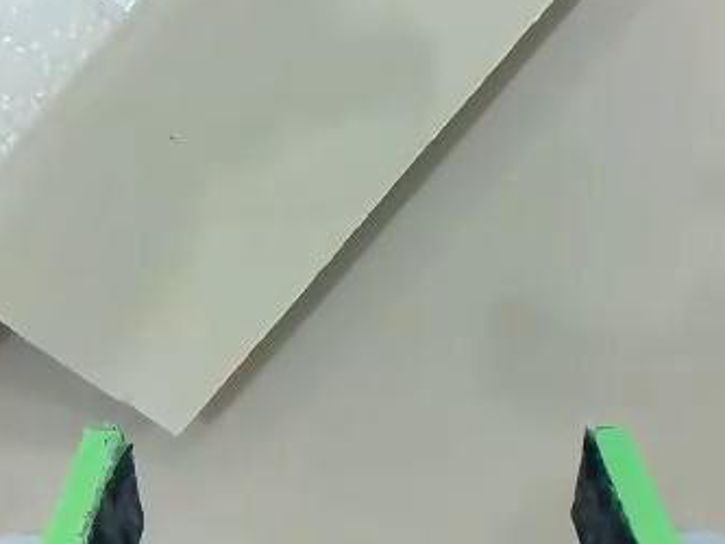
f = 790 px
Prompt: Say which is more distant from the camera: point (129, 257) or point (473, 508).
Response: point (473, 508)

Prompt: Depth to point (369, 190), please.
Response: 0.328 m

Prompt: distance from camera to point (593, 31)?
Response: 0.361 m

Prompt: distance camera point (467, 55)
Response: 0.326 m

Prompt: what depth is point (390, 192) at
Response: 0.356 m

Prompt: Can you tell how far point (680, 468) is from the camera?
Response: 0.341 m

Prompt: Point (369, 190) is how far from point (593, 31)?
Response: 0.142 m

